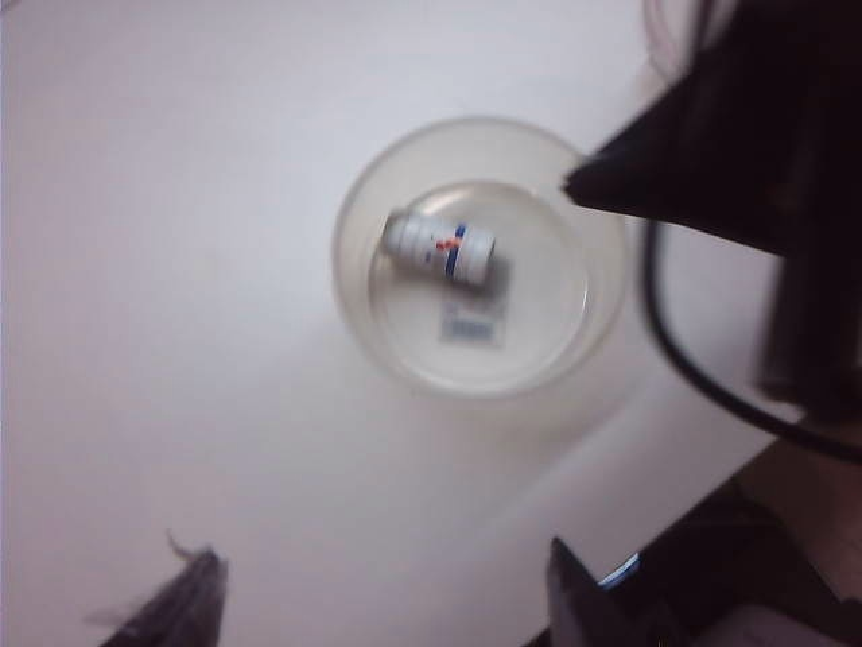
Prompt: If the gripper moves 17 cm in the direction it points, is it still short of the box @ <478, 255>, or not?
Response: yes

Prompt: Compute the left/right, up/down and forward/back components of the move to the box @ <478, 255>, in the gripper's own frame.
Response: 27 mm to the right, 55 mm down, 260 mm forward

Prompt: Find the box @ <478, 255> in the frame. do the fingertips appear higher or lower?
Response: lower

